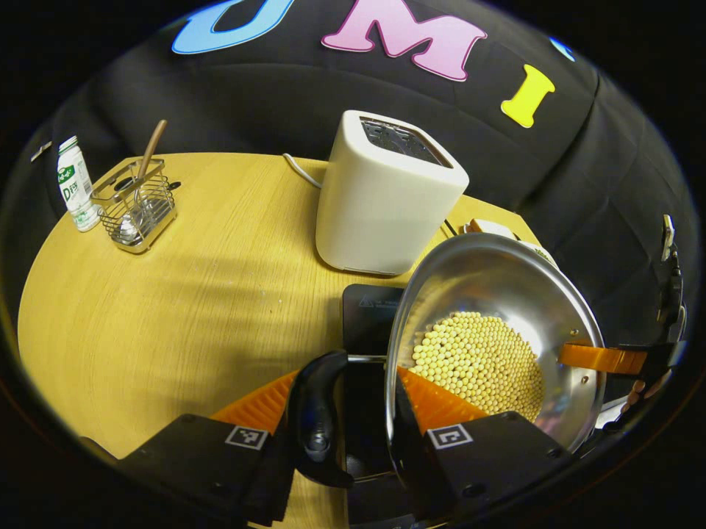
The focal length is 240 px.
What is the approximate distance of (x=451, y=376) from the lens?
167 millimetres

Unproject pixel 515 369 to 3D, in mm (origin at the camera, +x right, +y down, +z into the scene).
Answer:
(168, 122, 179)

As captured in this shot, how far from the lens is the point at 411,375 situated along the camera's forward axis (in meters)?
0.124

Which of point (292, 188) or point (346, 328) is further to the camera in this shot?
point (292, 188)

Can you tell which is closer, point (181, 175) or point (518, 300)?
point (518, 300)

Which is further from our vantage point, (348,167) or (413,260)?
(413,260)

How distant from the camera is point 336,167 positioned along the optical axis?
0.707 ft

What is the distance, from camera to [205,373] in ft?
0.573

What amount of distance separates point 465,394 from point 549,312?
156 millimetres

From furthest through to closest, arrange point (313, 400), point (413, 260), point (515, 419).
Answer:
1. point (413, 260)
2. point (313, 400)
3. point (515, 419)

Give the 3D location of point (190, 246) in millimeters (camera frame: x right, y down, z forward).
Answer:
(-217, -29, 263)

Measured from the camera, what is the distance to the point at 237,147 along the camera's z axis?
0.507m

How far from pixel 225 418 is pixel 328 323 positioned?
18.7 cm

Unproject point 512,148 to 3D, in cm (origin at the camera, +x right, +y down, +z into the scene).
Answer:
(51.4, -43.1, 55.0)

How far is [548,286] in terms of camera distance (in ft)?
0.648

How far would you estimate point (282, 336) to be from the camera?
230mm

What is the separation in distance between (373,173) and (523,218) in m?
0.949

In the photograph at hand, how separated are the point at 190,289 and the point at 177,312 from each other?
35 mm

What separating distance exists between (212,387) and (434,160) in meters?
0.348

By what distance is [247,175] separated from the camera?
0.397 m

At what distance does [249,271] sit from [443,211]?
0.230 meters

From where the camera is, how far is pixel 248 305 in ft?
0.790

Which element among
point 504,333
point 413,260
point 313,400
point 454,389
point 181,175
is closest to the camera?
point 313,400
